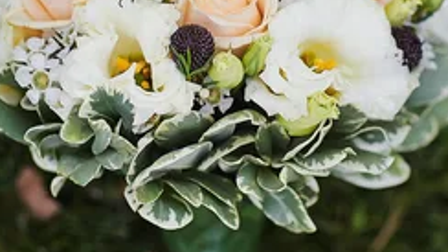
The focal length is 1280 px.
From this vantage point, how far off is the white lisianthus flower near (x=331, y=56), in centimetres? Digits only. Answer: 55.5
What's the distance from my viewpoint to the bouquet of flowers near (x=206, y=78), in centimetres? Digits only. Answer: 54.4
